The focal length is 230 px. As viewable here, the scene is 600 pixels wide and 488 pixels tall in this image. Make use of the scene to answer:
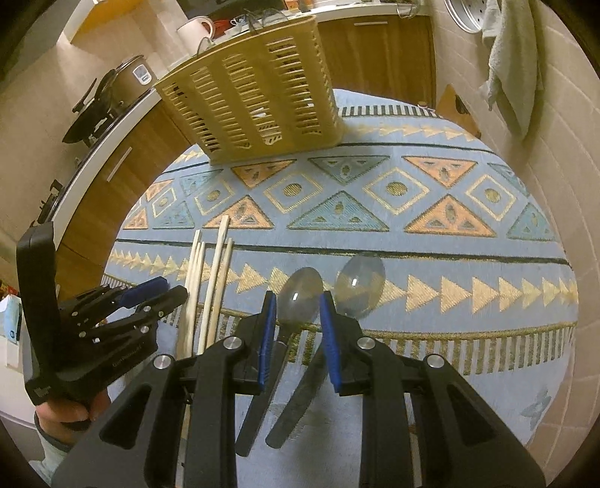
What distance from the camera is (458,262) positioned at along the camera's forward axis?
0.149m

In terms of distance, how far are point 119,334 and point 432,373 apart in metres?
0.177

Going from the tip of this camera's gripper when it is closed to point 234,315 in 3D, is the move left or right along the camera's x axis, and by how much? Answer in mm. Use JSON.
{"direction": "left", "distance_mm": 56}

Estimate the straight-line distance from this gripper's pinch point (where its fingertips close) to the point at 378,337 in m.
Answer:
0.062

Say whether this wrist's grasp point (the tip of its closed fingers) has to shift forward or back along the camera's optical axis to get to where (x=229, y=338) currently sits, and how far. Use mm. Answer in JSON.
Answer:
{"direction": "back", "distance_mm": 51}

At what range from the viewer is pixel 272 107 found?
20.3 cm

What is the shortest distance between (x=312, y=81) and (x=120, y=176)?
68.4 cm

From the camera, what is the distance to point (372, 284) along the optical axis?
16.3cm

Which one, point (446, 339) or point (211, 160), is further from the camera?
point (211, 160)

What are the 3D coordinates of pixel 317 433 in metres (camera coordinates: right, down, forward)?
(0.012, 0.133, 0.122)

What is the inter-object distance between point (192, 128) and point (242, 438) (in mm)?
328

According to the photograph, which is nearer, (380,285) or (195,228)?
(380,285)

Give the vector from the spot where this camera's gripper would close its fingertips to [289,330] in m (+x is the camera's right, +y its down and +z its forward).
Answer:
(-0.009, 0.027, 0.035)

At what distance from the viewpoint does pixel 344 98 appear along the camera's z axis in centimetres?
28.9

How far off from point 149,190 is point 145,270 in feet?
0.550

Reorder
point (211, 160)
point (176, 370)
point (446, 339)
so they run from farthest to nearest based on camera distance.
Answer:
point (211, 160) > point (446, 339) > point (176, 370)

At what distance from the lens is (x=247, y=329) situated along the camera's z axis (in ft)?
0.285

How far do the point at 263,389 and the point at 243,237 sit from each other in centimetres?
16.7

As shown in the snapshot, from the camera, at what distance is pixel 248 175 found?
26.1cm

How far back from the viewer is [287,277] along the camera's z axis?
0.609 ft

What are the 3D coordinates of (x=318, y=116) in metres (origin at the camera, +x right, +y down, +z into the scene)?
(0.019, -0.132, 0.210)

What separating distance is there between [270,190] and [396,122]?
0.582ft

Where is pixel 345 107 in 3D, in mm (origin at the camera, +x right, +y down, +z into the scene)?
(65, -192, 277)

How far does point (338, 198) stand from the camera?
20.8cm

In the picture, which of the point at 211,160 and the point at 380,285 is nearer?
the point at 380,285

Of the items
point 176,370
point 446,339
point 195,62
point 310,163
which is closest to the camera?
point 176,370

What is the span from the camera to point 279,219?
0.706 feet
